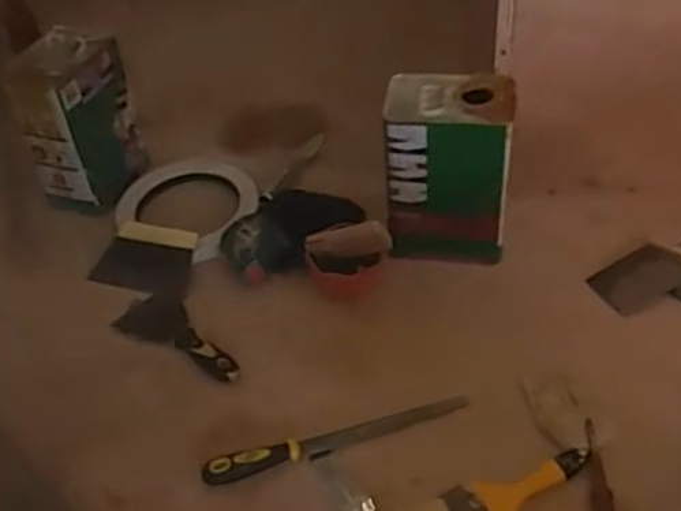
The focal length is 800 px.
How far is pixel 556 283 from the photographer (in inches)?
40.20

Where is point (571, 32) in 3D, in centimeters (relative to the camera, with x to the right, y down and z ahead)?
(29.3, -28.3, 100.5)

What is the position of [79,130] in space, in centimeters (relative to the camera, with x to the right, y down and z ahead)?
(-36.2, -17.4, 111.4)

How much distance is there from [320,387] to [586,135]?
1.691ft

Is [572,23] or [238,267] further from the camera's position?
[238,267]

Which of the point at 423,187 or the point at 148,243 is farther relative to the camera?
the point at 148,243

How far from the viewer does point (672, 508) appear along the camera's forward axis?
784 mm

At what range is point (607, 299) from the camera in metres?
1.006

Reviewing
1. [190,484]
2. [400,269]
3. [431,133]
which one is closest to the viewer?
[190,484]

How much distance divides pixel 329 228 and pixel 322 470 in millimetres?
330

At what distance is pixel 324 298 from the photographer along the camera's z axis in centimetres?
105.4

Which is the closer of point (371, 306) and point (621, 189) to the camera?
point (371, 306)

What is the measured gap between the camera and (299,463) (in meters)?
0.867

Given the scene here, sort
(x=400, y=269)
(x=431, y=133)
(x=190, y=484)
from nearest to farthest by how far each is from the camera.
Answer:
1. (x=190, y=484)
2. (x=431, y=133)
3. (x=400, y=269)

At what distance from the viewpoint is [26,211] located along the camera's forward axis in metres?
1.244

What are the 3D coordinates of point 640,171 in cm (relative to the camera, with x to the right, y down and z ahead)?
(42.8, -12.0, 112.7)

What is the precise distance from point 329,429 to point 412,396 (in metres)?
0.103

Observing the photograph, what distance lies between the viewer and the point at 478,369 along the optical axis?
0.925 metres

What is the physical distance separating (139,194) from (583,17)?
2.231ft

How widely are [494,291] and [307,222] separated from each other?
0.915ft

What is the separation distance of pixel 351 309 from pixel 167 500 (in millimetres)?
335

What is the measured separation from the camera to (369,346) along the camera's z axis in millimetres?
979

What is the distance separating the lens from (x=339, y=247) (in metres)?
1.052
